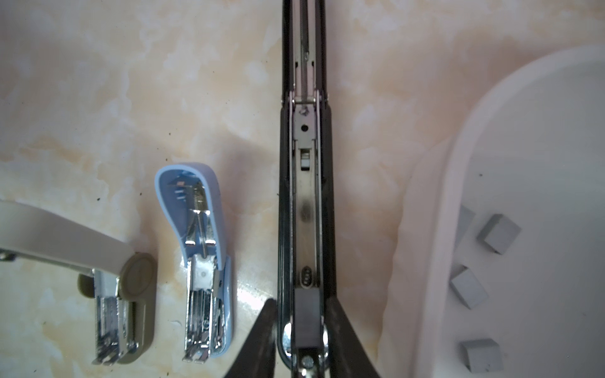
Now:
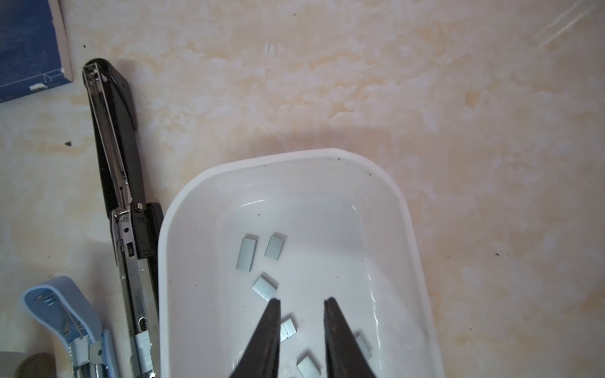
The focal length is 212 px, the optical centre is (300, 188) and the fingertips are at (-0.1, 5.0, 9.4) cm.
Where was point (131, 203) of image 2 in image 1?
[320, 91]
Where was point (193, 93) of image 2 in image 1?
out of view
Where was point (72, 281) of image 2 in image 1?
[214, 175]
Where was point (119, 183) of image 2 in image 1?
[296, 55]
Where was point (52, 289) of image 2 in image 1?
[200, 178]
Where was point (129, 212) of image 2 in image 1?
[317, 102]
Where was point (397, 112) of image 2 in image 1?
out of view
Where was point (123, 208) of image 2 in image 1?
[302, 94]
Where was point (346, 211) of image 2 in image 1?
out of view
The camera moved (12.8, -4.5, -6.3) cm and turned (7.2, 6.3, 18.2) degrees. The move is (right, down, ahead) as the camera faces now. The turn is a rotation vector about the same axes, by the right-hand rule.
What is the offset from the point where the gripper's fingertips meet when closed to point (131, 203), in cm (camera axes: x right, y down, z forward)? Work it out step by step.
Same point in image 1: (320, 91)
Lens distortion: small
Without the rotation = (320, 91) rotated by (-7.2, -6.3, -18.2) degrees = (271, 123)
Disparity in x = 271 - 131 = 140 px
Pixels from centre = 271 - 300 = -29 px
Depth = (focal length * move right - pixels from centre * move ahead) / disparity = (212 * 12.8 - (-29) * (-6.3)) / 140 = (2713.6 - 182.7) / 140 = 2530.9 / 140 = 18.1 cm
Right of the camera = (x - centre x) * depth / focal length = (131 - 300) * 18.1 / 212 = -14.4 cm
Down from the camera = (y - centre y) * depth / focal length = (203 - 188) * 18.1 / 212 = 1.3 cm
From the fingertips = (right, down, depth) - fingertips = (-14.4, 1.3, 18.1) - (-0.1, 5.0, 9.4) = (-14.3, -3.7, 8.7) cm
If I closed now, would that point be between the fingertips? no
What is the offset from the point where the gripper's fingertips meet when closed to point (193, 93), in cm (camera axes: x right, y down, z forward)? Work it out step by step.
Same point in image 1: out of view, so can't triangulate
Depth by eye: about 22.4 cm
Right of the camera: about -11.3 cm
Down from the camera: about -9.4 cm
From the fingertips = (right, down, depth) - fingertips = (-11.3, -9.4, 22.4) - (-0.1, 5.0, 9.4) = (-11.2, -14.4, 13.0) cm
If I closed now, would that point be between the fingertips? no
